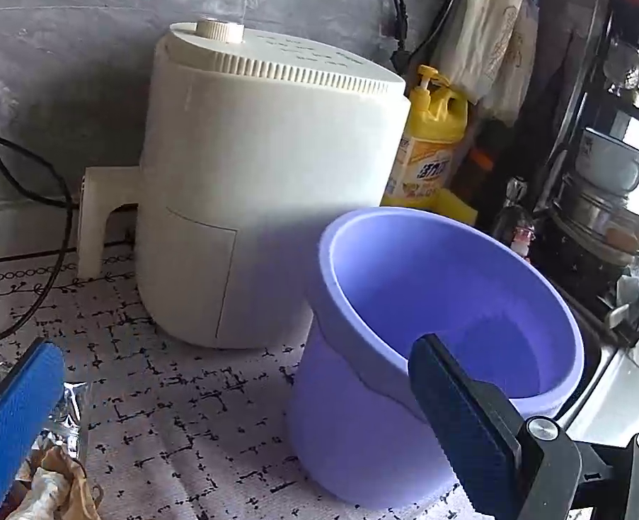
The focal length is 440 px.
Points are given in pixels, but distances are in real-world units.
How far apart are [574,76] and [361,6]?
44.1 centimetres

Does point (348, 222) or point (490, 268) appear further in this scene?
point (490, 268)

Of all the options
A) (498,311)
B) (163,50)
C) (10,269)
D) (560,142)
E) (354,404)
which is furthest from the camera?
(560,142)

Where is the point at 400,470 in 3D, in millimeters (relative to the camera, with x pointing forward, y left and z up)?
(245, -55, -129)

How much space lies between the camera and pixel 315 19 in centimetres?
48.5

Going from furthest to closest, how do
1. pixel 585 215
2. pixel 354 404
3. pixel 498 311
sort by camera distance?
pixel 585 215
pixel 498 311
pixel 354 404

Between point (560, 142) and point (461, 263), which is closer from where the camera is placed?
point (461, 263)

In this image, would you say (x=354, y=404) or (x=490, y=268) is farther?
(x=490, y=268)

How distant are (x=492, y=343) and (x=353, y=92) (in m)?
0.229

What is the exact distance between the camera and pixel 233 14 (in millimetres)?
419

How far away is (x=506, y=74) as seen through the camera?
2.151 ft

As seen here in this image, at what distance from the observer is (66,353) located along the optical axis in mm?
323

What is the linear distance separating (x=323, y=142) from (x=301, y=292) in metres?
0.132

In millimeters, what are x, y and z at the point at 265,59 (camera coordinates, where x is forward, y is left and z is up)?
(258, 32, 129)

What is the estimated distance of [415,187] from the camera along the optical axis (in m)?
0.676

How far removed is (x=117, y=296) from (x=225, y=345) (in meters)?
0.125

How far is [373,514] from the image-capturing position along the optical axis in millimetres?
294

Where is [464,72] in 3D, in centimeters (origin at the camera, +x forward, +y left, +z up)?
(60.5, -23.6, 27.8)

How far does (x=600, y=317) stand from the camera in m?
0.616

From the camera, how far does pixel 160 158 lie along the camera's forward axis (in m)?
0.299

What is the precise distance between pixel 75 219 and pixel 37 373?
40.2 centimetres

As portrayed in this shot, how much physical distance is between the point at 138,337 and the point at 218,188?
0.560 ft

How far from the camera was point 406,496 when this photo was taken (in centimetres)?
27.8
